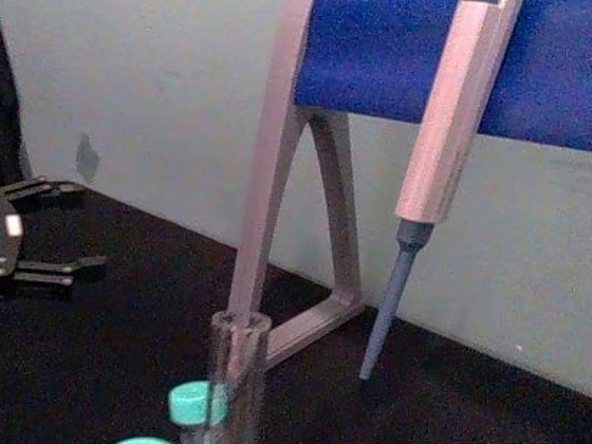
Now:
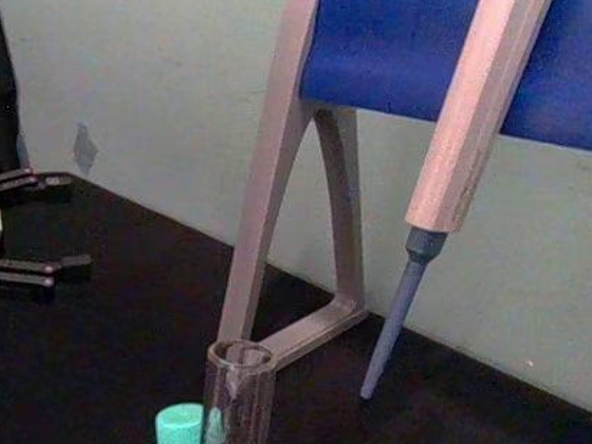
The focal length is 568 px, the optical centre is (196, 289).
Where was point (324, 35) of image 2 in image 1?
[316, 46]
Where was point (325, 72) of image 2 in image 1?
[318, 80]
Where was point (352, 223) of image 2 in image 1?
[347, 221]
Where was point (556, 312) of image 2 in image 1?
[540, 299]
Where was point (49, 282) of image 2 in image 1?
[68, 281]
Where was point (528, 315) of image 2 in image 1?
[514, 303]
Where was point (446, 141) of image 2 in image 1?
[429, 141]
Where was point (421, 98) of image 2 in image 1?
[406, 103]
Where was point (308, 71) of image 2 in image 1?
[302, 79]
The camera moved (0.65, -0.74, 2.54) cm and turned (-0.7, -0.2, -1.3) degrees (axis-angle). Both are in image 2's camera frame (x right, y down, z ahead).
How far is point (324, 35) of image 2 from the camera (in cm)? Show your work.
In image 1: (316, 46)
Lens distortion: small
With the camera's turn undone = (316, 46) rotated by (0.7, 0.2, 1.3) degrees = (324, 40)
Disparity in y = 40 - 35 = 5 px, too small to triangulate
Depth by eye ~ 31.9 cm
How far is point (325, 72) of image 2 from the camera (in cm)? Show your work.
In image 1: (318, 80)
Lens distortion: small
With the camera's turn undone = (318, 80) rotated by (0.7, 0.2, 1.3) degrees = (325, 75)
Disparity in y = 75 - 72 = 3 px, too small to triangulate
Depth by eye ~ 32.1 cm
